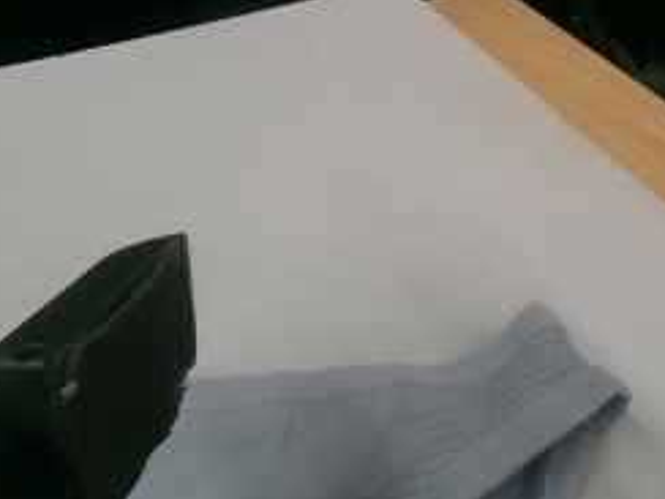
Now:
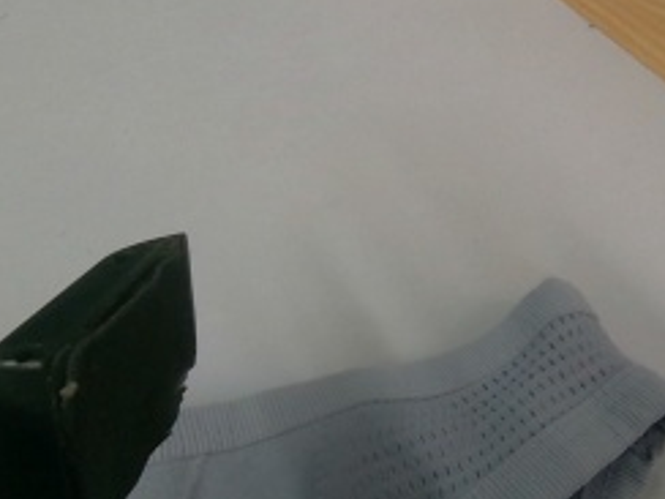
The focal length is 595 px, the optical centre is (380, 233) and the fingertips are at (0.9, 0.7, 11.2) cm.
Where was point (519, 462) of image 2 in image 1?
[508, 428]
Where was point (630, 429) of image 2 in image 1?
[588, 406]
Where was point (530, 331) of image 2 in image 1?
[519, 341]
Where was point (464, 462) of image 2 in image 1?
[465, 429]
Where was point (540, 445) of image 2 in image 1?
[524, 415]
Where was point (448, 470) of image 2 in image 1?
[451, 435]
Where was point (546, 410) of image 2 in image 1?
[529, 392]
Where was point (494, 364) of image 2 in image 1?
[494, 365]
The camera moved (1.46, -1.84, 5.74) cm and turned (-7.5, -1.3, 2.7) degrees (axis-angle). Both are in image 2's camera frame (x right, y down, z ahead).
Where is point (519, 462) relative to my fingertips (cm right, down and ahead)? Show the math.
Match in image 1: (508, 428)
Lens distortion: small
With the camera's turn undone = (508, 428) rotated by (7.5, 1.3, -2.7) degrees = (525, 339)
Parallax in y = 339 - 462 = -123 px
Pixels from centre = 339 - 233 = 106 px
Depth = (focal length * move down - pixels from centre * move ahead) / parallax = (595 * (-1.84) - 106 * 5.74) / (-123) = (-1094.8 - 608.44) / (-123) = -1703.24 / (-123) = 13.8 cm
Right of the camera = (x - centre x) * depth / focal length = (519 - 380) * 13.8 / 595 = 3.2 cm
Down from the camera = (y - centre y) * depth / focal length = (462 - 233) * 13.8 / 595 = 5.3 cm
Offset = (right, down, depth) - fingertips = (3.2, 5.3, 13.8) - (0.9, 0.7, 11.2) = (2.3, 4.6, 2.6) cm
Would the fingertips close on that exact spot? no
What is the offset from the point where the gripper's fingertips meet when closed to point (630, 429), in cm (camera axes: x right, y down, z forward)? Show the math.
Match in image 1: (588, 406)
Lens distortion: small
With the camera's turn undone = (588, 406) rotated by (7.5, 1.3, -2.7) degrees = (603, 315)
Parallax in y = 315 - 429 = -114 px
Pixels from centre = 315 - 233 = 82 px
Depth = (focal length * move down - pixels from centre * move ahead) / parallax = (595 * (-1.84) - 82 * 5.74) / (-114) = (-1094.8 - 470.68) / (-114) = -1565.48 / (-114) = 13.7 cm
Right of the camera = (x - centre x) * depth / focal length = (630 - 380) * 13.7 / 595 = 5.8 cm
Down from the camera = (y - centre y) * depth / focal length = (429 - 233) * 13.7 / 595 = 4.5 cm
Offset = (right, down, depth) - fingertips = (5.8, 4.5, 13.7) - (0.9, 0.7, 11.2) = (4.9, 3.8, 2.5) cm
Would the fingertips close on that exact spot? no
